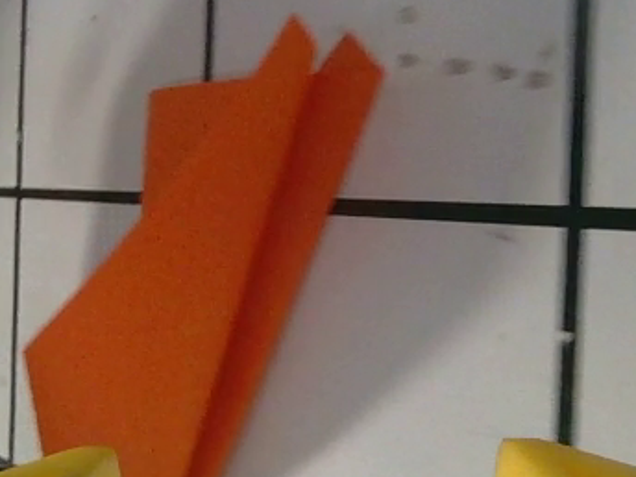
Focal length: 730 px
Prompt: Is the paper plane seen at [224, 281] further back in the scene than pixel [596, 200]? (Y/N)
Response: Y

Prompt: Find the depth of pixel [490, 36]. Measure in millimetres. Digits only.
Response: 144

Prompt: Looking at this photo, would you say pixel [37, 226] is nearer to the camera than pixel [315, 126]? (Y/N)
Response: N

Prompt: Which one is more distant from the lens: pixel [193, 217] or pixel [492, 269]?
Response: pixel [193, 217]

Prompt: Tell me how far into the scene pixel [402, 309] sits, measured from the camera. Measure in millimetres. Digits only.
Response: 158

